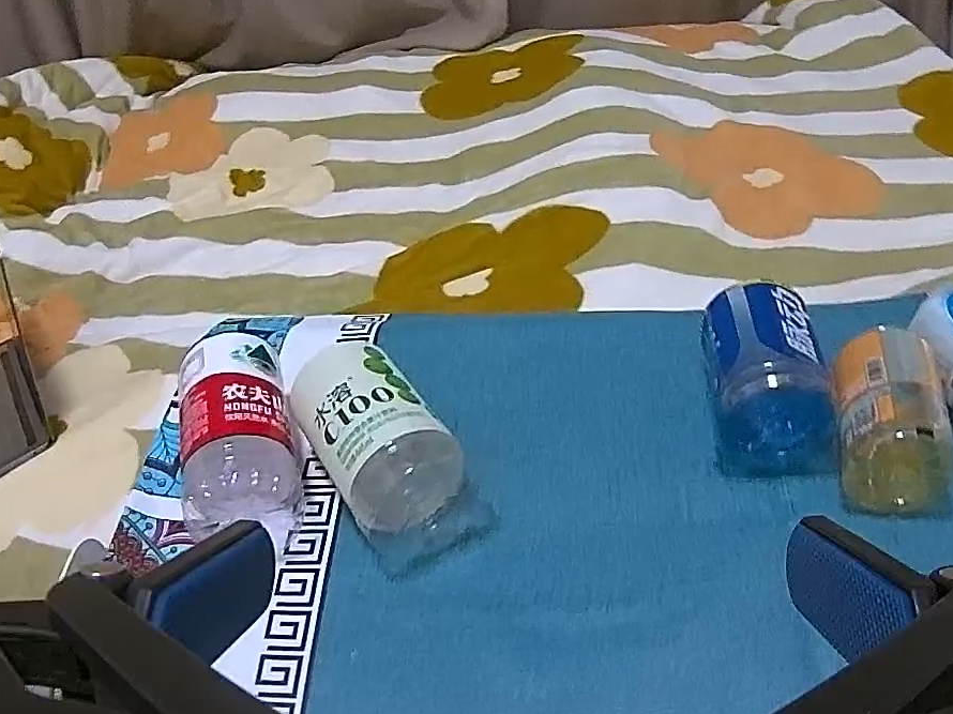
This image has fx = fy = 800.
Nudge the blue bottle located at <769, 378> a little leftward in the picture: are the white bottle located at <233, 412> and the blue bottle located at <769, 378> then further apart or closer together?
closer together

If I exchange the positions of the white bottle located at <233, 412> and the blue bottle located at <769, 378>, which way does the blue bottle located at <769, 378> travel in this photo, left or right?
left

